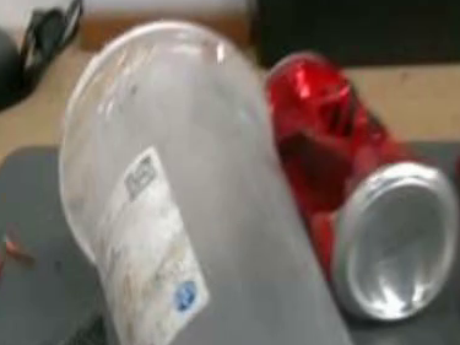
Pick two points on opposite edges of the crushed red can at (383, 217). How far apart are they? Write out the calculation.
Physical size ≈ 13.6 cm
Edge pixels: (319, 55), (420, 309)
Size in pixels = √((420 − 319)² + (309 − 55)²) = 273 px
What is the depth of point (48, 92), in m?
0.463
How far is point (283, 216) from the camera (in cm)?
18.7
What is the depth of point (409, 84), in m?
0.487
